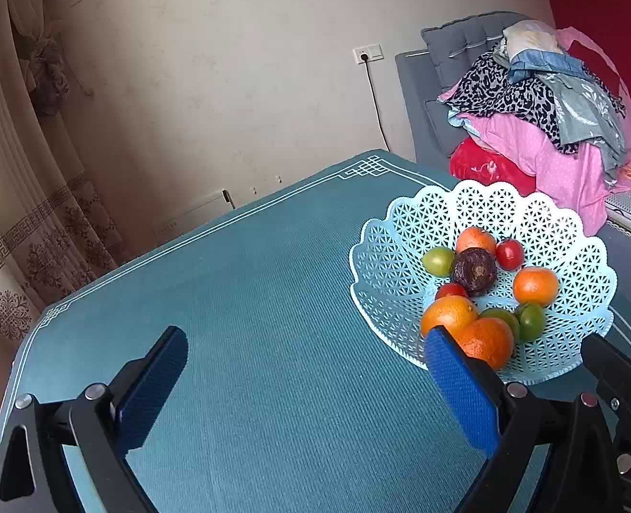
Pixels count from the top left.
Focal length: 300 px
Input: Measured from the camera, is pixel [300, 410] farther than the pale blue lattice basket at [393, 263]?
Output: No.
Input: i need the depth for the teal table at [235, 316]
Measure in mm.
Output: That's 295 mm.
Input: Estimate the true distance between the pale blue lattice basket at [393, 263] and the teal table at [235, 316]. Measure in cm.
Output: I'd say 16.6 cm.
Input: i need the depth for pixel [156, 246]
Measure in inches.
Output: About 54.0 in from the camera.
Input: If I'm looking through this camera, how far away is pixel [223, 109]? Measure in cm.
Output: 119.6 cm, roughly.
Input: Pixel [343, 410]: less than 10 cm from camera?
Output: No.
